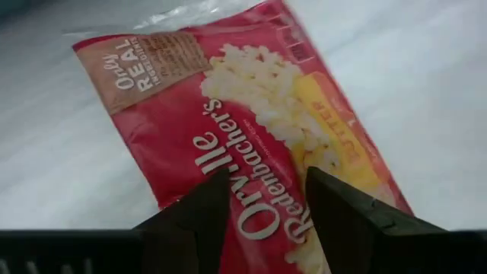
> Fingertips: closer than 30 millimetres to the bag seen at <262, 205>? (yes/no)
yes
